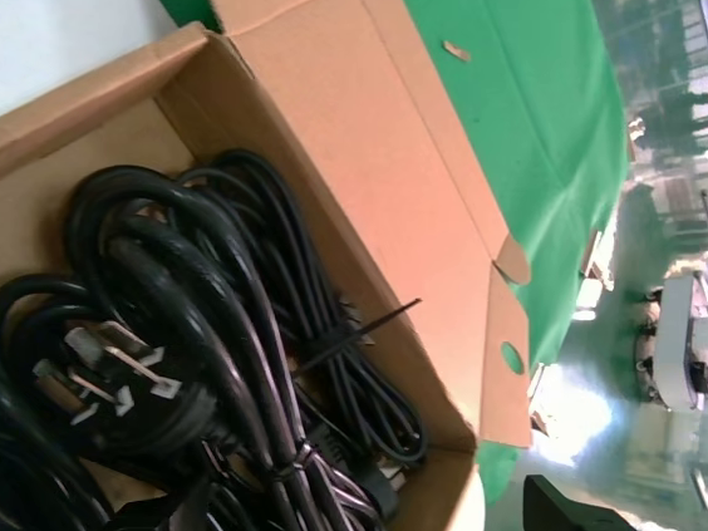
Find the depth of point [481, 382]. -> 29.6 centimetres
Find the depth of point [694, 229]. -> 449.9 centimetres
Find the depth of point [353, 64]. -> 27.4 centimetres
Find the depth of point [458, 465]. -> 26.4 centimetres
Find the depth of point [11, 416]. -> 13.4 centimetres
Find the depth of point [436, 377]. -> 24.6 centimetres
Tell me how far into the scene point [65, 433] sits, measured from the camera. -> 14.7 centimetres
